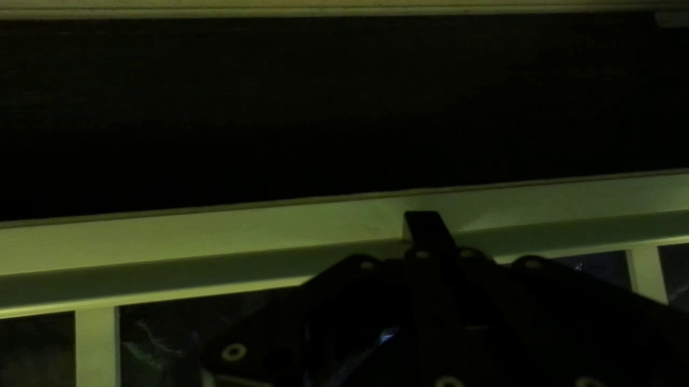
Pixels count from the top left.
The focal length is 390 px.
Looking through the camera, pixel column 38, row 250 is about six inches away.
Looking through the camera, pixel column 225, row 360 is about three inches away.
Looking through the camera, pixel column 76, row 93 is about eight inches away.
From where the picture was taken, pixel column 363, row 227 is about seven inches away.
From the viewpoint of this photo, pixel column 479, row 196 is seven inches away.
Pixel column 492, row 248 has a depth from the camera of seven inches.
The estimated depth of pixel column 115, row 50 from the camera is eight inches.
